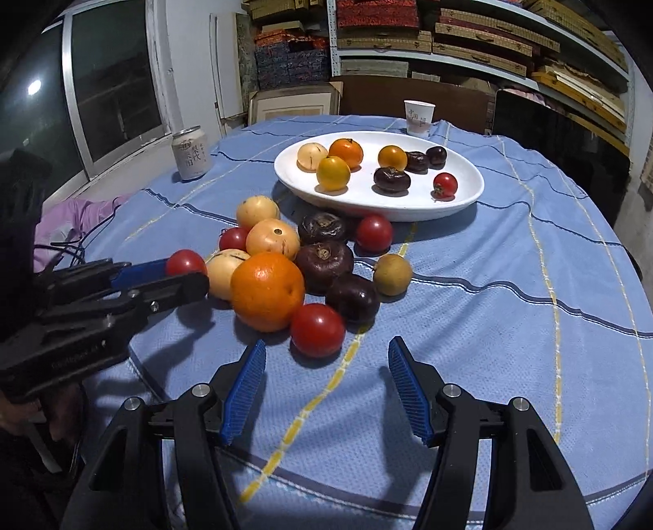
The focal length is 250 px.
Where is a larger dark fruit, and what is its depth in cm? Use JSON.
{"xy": [352, 295], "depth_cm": 14.4}
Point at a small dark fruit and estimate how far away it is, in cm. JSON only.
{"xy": [418, 160], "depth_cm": 29.5}
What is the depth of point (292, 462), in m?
0.097
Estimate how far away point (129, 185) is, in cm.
95.7
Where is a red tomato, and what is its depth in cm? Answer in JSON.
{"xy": [316, 326], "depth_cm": 12.9}
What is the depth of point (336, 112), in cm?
122.5
